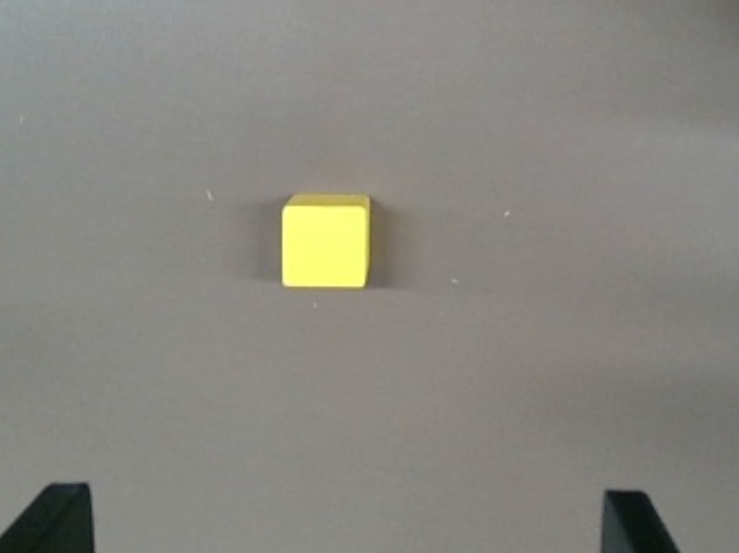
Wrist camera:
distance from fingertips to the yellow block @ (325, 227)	14.0 inches
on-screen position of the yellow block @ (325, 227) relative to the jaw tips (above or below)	above
